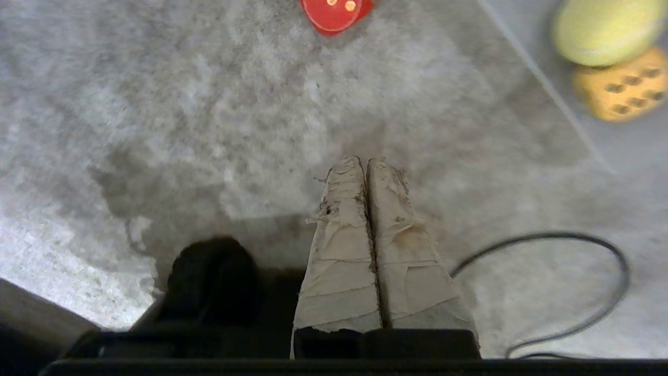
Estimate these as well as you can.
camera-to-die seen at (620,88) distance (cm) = 26.4
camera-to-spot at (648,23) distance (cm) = 23.4
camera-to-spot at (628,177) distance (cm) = 37.1
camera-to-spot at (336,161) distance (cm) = 40.7
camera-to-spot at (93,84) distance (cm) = 39.1
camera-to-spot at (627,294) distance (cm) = 48.1
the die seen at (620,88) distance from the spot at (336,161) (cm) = 27.2
